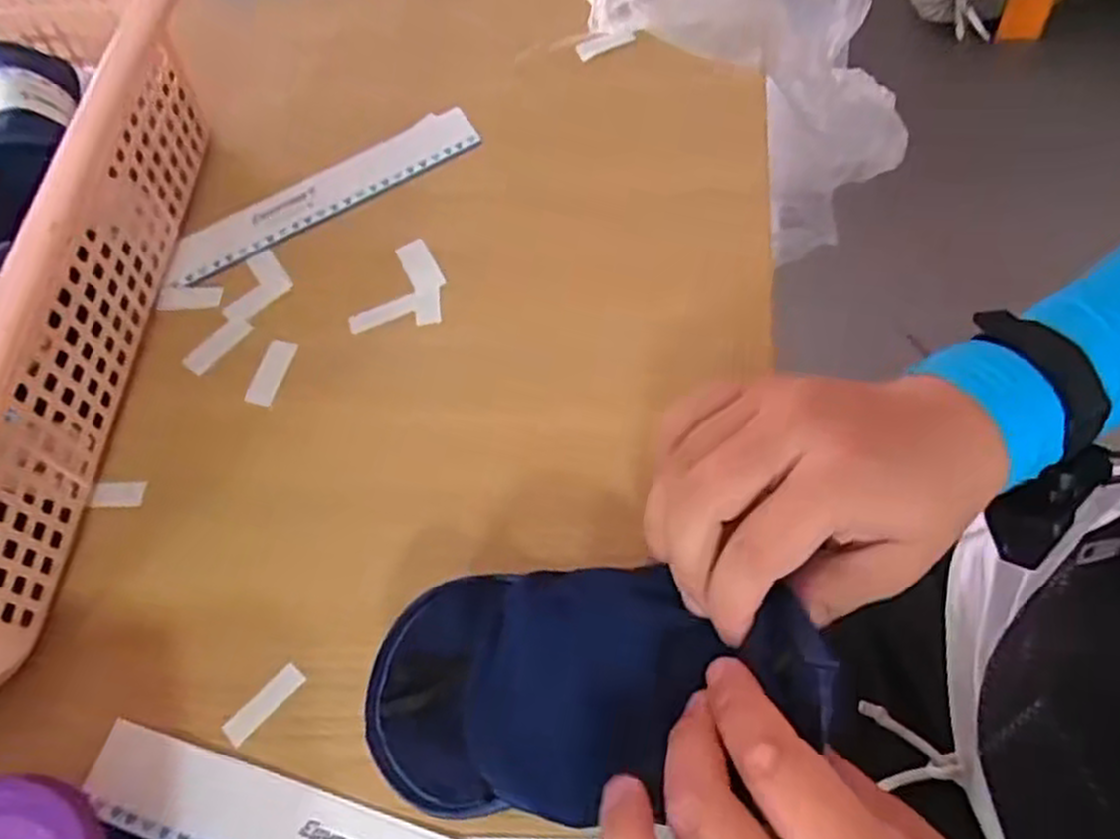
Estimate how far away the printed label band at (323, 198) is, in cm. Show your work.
Opposite edges: (168, 274), (471, 122)
Real span ≈ 18.5 cm
Span in pixels = √((471 − 168)² + (274 − 122)²) = 339 px
Focal length ≈ 790 px
Distance = focal length × real span / span in pixels = 790 × 18.5 / 339 = 43.1 cm
